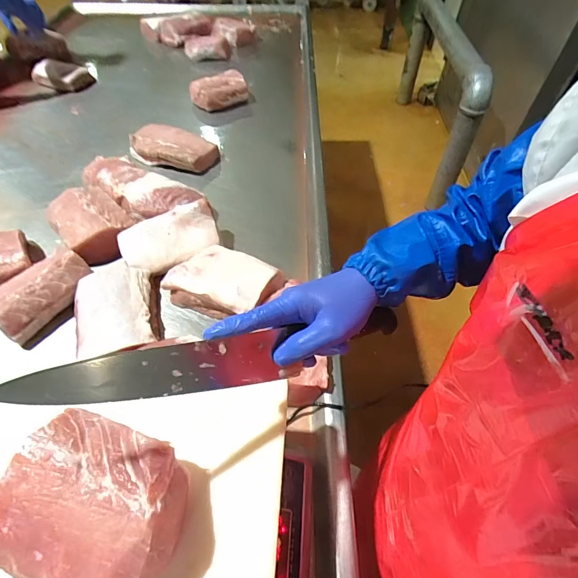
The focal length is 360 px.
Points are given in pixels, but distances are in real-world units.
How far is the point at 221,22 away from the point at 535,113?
1.337m

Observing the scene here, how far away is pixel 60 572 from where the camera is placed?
0.275m

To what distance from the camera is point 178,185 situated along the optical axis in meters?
0.765

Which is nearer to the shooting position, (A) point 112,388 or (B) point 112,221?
(A) point 112,388

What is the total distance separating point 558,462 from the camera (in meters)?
0.170

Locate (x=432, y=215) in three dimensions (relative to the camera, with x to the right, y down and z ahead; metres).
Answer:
(0.146, -0.074, 0.370)

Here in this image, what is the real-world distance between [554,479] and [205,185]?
2.772 feet

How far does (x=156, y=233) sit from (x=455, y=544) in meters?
0.644

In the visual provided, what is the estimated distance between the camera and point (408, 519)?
1.000ft

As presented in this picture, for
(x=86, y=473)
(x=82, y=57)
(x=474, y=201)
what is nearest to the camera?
(x=86, y=473)

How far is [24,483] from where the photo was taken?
0.978 feet

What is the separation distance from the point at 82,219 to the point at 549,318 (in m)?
0.760

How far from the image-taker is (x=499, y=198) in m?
0.341

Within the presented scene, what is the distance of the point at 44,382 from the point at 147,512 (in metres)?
0.127

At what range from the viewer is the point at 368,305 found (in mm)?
343

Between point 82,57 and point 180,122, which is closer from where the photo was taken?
point 180,122

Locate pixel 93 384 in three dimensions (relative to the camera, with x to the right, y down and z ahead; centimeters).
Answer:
(-14.6, 7.2, 27.3)

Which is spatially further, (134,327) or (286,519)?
(134,327)

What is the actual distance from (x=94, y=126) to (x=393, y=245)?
1.047m

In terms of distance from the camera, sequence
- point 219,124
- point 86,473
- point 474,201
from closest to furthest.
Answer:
1. point 86,473
2. point 474,201
3. point 219,124

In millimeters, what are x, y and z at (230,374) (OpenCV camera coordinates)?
(-53, 78, 329)

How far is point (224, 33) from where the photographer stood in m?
1.501

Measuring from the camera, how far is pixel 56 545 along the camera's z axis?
28.1 centimetres
